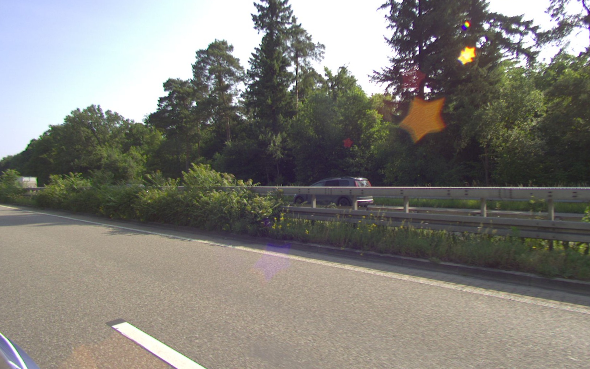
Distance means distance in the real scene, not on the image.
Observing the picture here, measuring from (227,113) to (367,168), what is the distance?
2451 cm

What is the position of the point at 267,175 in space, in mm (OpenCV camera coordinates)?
(-3661, -1117, 47717)

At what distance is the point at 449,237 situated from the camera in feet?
22.7

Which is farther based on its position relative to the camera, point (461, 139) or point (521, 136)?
point (461, 139)

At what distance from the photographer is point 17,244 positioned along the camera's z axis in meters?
9.35

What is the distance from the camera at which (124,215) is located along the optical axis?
15.1 metres

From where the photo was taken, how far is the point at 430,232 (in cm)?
706

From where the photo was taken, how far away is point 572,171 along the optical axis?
3003 centimetres

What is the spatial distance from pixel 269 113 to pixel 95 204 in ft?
114

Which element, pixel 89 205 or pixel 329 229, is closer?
pixel 329 229

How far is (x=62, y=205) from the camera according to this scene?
2072 cm

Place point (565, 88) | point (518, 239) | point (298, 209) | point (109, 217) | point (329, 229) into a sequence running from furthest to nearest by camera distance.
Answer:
1. point (565, 88)
2. point (109, 217)
3. point (298, 209)
4. point (329, 229)
5. point (518, 239)

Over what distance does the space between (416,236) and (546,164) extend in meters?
28.6

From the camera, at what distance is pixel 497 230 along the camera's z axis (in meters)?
6.16

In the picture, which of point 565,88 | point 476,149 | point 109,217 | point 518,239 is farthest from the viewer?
point 476,149

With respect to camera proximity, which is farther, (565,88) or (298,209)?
(565,88)

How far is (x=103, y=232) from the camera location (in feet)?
38.0

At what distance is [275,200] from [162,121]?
56385 mm

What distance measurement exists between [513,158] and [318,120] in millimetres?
19148

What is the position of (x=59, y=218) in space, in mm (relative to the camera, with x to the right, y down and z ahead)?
(-11002, 1559, 17144)

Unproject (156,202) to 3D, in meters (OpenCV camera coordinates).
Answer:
(-4.97, 0.63, 13.09)

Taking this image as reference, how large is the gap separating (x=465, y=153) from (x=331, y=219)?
28.8 m

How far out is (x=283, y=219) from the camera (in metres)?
9.73
